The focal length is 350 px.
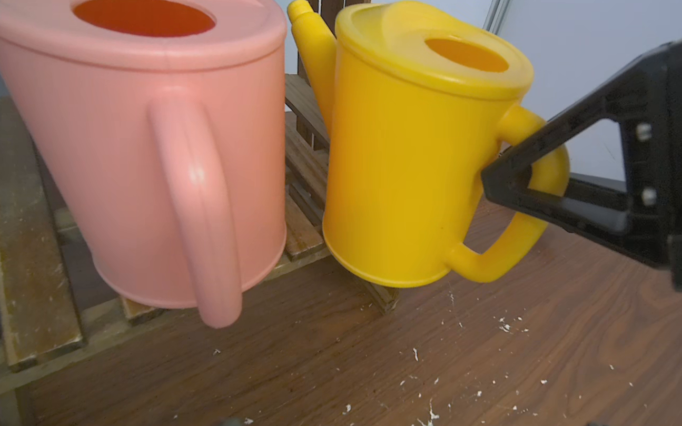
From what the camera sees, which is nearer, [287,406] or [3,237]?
[3,237]

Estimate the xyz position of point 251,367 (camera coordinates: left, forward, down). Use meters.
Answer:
(0.079, 0.342, 0.134)

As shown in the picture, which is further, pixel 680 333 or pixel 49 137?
pixel 680 333

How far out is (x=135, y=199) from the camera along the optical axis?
150mm

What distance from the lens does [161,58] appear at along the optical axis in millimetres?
118

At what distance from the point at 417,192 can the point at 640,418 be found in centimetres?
38.8

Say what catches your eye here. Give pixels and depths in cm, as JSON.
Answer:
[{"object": "yellow can", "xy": [393, 148], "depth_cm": 16.5}]

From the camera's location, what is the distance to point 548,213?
0.472 feet

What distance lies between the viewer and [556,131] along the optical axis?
0.13 metres

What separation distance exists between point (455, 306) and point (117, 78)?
15.20 inches

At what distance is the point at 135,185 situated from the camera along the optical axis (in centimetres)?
14.5

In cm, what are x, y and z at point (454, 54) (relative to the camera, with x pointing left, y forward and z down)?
(-6.0, 18.1, -7.7)

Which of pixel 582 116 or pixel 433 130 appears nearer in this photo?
pixel 582 116

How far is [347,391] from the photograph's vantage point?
0.33m

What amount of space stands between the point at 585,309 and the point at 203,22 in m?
0.51

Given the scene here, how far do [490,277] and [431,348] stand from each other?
20.9cm

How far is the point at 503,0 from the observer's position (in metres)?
0.76

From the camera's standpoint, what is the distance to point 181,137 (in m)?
0.12
